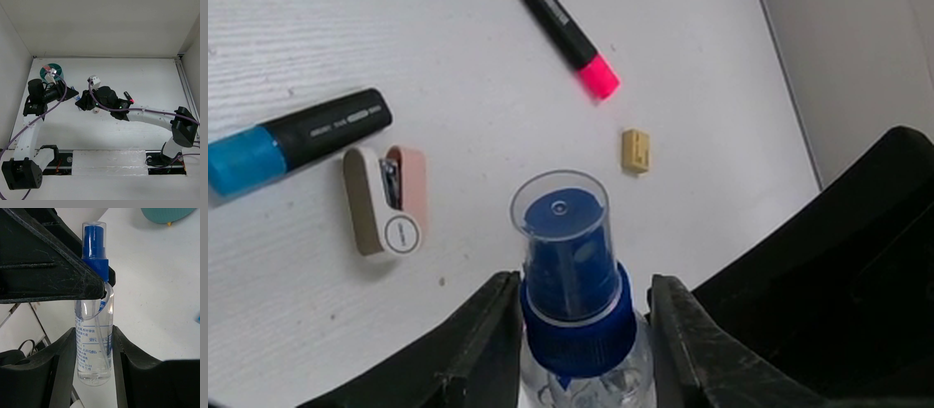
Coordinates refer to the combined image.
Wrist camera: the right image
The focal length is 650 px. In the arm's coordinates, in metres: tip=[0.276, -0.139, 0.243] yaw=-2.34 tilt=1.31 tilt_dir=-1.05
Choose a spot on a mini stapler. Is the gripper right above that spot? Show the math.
Mini stapler: pixel (385, 200)
Going straight down, the gripper lands at: (242, 353)
Offset right in the image ≈ 0.051 m
Offset up in the image ≈ 0.083 m
Image right, in the arm's axes = (cos(yaw), sin(yaw)) = (cos(-2.34), sin(-2.34)) = (-0.696, -0.718)
Image up, in the arm's axes = (-sin(yaw), cos(yaw)) = (0.718, -0.696)
Move = offset right · image right + offset up · image up = 0.051 · (-0.696, -0.718) + 0.083 · (0.718, -0.696) = (0.024, -0.094) m
Target = tip + move = (0.276, -0.139) + (0.024, -0.094) = (0.300, -0.233) m
Distance to move = √(0.024² + (-0.094)²) = 0.097 m
Lined up (within 0.02 m)? 0.097 ≥ 0.02, so no
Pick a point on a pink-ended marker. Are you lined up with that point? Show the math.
Pink-ended marker: pixel (570, 36)
Going straight down, the gripper lands at: (242, 353)
Offset right in the image ≈ 0.190 m
Offset up in the image ≈ 0.252 m
Image right, in the arm's axes = (cos(yaw), sin(yaw)) = (cos(-2.34), sin(-2.34)) = (-0.696, -0.718)
Image up, in the arm's axes = (-sin(yaw), cos(yaw)) = (0.718, -0.696)
Move = offset right · image right + offset up · image up = 0.190 · (-0.696, -0.718) + 0.252 · (0.718, -0.696) = (0.049, -0.312) m
Target = tip + move = (0.276, -0.139) + (0.049, -0.312) = (0.325, -0.451) m
Distance to move = √(0.049² + (-0.312)²) = 0.316 m
Lined up (within 0.02 m)? 0.316 ≥ 0.02, so no
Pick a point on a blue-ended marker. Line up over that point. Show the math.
Blue-ended marker: pixel (294, 141)
Going straight down, the gripper lands at: (242, 353)
Offset right in the image ≈ 0.002 m
Offset up in the image ≈ 0.105 m
Image right, in the arm's axes = (cos(yaw), sin(yaw)) = (cos(-2.34), sin(-2.34)) = (-0.696, -0.718)
Image up, in the arm's axes = (-sin(yaw), cos(yaw)) = (0.718, -0.696)
Move = offset right · image right + offset up · image up = 0.002 · (-0.696, -0.718) + 0.105 · (0.718, -0.696) = (0.074, -0.075) m
Target = tip + move = (0.276, -0.139) + (0.074, -0.075) = (0.350, -0.214) m
Distance to move = √(0.074² + (-0.075)²) = 0.105 m
Lined up before the move (within 0.02 m)? 0.105 ≥ 0.02, so no
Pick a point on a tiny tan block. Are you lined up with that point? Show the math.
Tiny tan block: pixel (641, 151)
Going straight down, the gripper lands at: (242, 353)
Offset right in the image ≈ 0.281 m
Offset up in the image ≈ 0.187 m
Image right, in the arm's axes = (cos(yaw), sin(yaw)) = (cos(-2.34), sin(-2.34)) = (-0.696, -0.718)
Image up, in the arm's axes = (-sin(yaw), cos(yaw)) = (0.718, -0.696)
Move = offset right · image right + offset up · image up = 0.281 · (-0.696, -0.718) + 0.187 · (0.718, -0.696) = (-0.061, -0.332) m
Target = tip + move = (0.276, -0.139) + (-0.061, -0.332) = (0.215, -0.471) m
Distance to move = √((-0.061)² + (-0.332)²) = 0.338 m
Lined up (within 0.02 m)? 0.338 ≥ 0.02, so no
